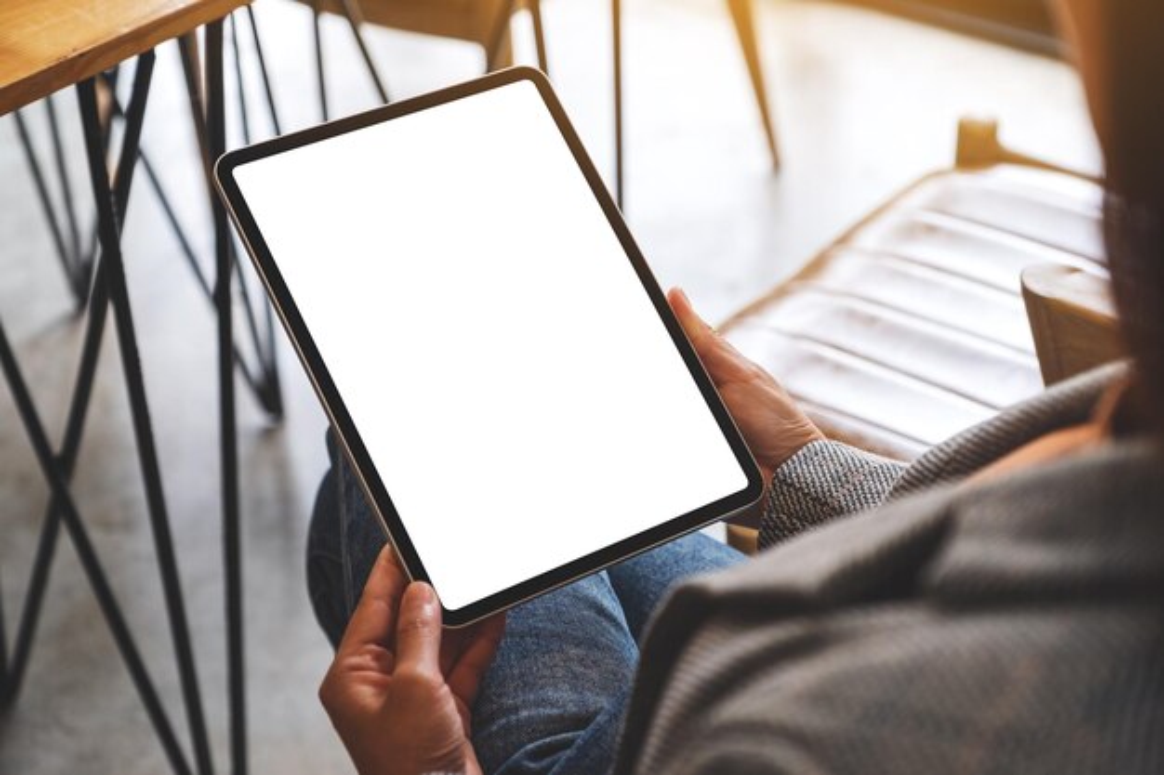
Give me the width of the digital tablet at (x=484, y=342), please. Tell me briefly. Approximately 165 mm.
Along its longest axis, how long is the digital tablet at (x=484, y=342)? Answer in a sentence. It's 245 mm long.
